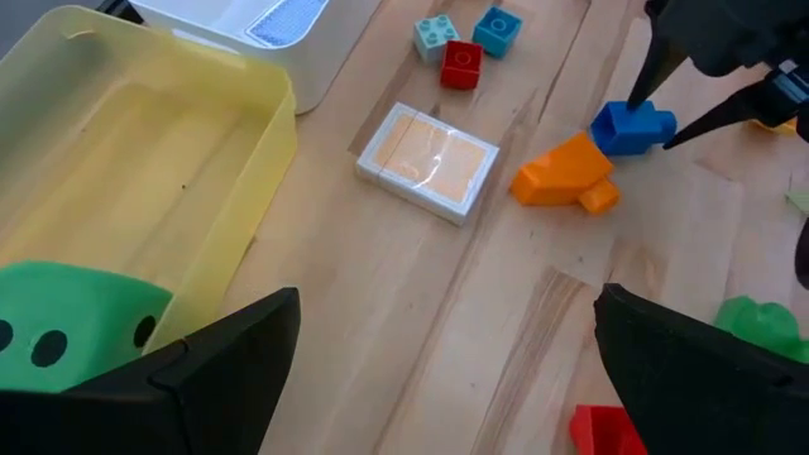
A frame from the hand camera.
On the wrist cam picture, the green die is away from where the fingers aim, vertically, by 49mm down.
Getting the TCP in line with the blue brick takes 162mm to the right and 25mm up.
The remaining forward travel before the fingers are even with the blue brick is 226mm.
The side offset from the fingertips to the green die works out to 176mm to the left.
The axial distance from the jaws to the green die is 72mm.
